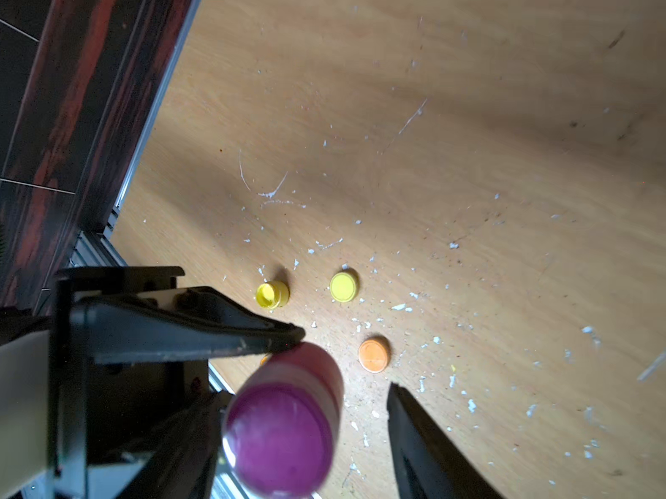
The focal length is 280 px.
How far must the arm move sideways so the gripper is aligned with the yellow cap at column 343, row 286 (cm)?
right 5.2cm
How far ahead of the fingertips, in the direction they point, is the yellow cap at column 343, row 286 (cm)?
21.0cm
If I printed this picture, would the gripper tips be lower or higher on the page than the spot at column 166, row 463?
higher
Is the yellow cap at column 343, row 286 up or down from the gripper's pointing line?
down
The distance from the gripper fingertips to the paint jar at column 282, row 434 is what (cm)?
2.0cm
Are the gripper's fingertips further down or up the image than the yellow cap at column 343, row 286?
down
